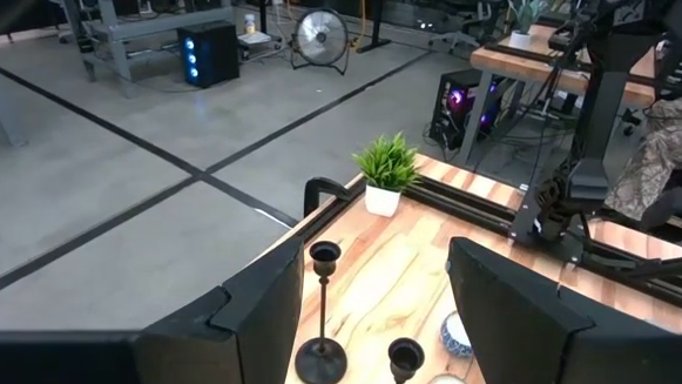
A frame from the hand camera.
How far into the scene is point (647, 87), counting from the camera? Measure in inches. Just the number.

65.6

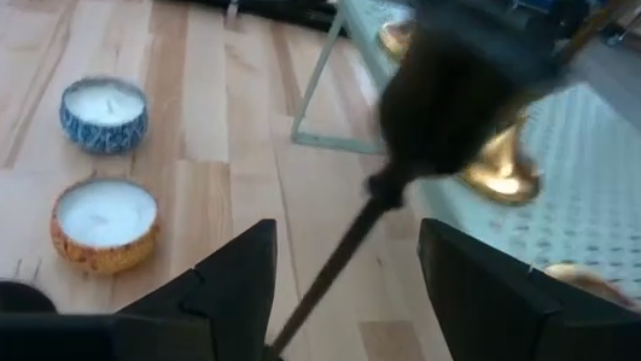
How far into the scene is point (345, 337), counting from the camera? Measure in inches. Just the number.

11.6

